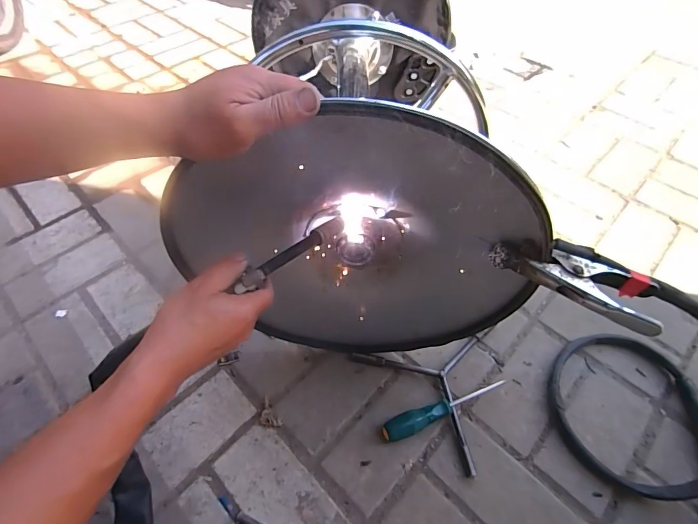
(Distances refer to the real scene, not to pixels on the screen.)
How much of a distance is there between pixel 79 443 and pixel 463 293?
1.375 ft

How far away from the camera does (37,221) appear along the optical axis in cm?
75.5

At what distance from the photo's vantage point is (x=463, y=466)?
0.501 meters

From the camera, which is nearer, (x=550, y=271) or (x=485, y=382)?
(x=550, y=271)

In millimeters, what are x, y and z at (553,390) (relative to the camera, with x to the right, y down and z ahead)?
(288, 181, 544)

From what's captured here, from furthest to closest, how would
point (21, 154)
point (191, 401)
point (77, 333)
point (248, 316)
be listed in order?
point (77, 333), point (191, 401), point (248, 316), point (21, 154)

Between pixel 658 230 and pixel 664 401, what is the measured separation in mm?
354

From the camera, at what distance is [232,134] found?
10.28 inches

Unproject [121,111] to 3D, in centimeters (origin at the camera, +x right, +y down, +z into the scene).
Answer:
(-15.3, -10.1, 25.7)

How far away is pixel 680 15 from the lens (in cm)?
133.4

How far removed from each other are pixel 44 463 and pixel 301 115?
288 millimetres

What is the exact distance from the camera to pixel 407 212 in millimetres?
407

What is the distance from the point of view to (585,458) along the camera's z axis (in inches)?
19.68

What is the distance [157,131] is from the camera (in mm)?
266

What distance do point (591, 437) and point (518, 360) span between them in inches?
5.08

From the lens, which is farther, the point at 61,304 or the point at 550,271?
the point at 61,304

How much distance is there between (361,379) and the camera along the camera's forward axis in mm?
568

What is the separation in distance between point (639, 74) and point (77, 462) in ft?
4.701

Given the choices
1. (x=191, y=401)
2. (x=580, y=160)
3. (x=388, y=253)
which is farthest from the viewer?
(x=580, y=160)

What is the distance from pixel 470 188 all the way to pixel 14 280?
2.541 feet

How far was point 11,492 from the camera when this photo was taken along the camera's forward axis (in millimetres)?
240

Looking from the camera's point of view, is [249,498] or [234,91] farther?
[249,498]

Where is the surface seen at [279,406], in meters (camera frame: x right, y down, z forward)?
(-0.099, 0.206, 0.547)
